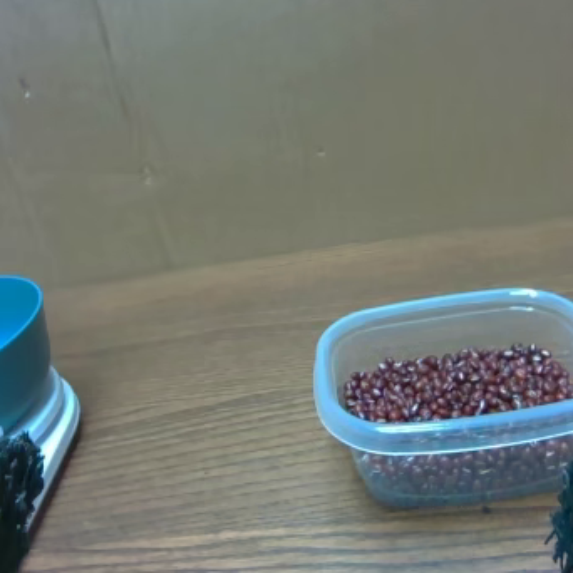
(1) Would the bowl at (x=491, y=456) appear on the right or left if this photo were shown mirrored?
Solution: Left.
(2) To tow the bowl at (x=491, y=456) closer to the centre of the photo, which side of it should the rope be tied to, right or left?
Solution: Left.
